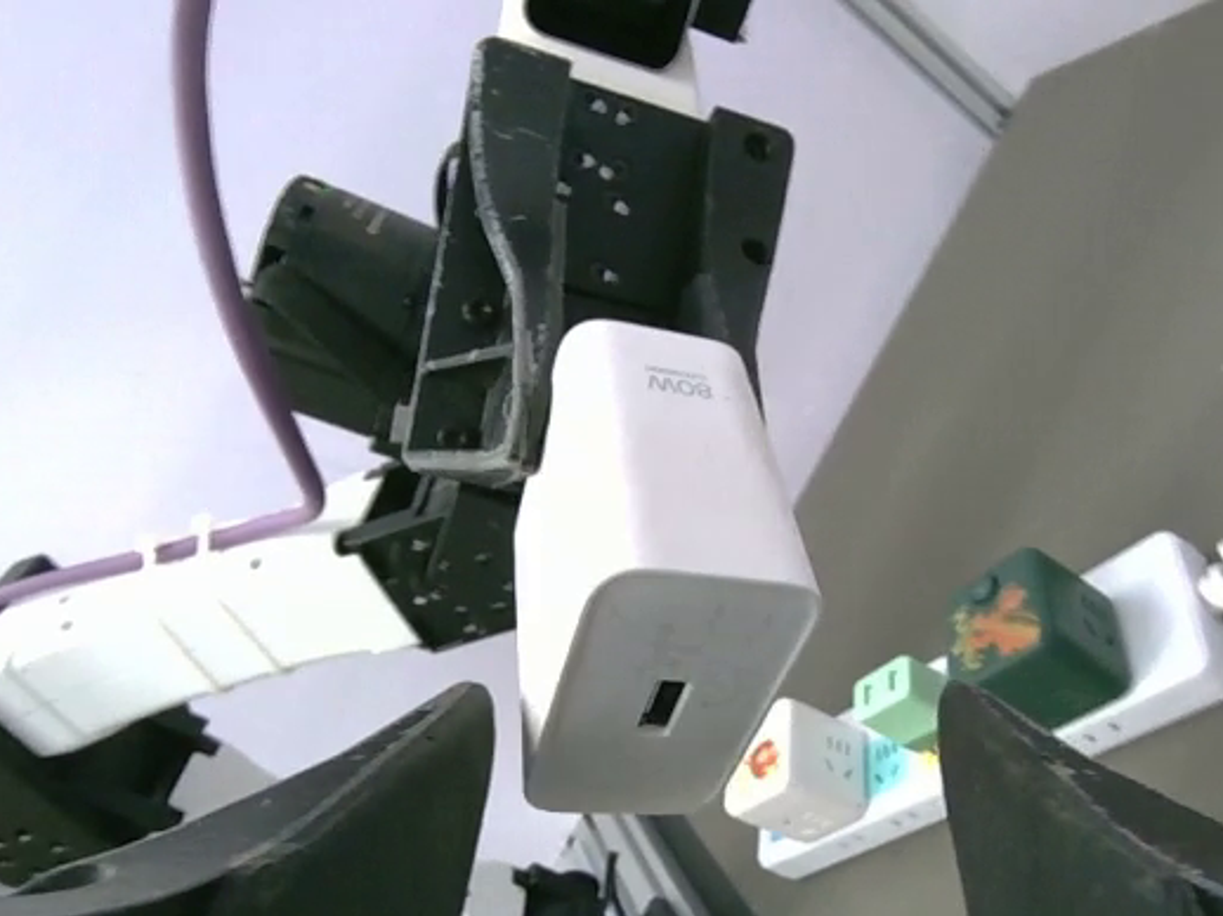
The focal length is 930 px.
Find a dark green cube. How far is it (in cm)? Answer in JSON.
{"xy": [1035, 636], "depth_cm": 37.4}
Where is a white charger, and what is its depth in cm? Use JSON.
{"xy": [662, 572], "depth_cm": 10.9}
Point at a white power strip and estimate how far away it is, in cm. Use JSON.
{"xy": [1188, 655], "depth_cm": 38.0}
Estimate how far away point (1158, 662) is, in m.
0.390
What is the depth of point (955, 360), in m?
0.713
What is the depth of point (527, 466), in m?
0.147
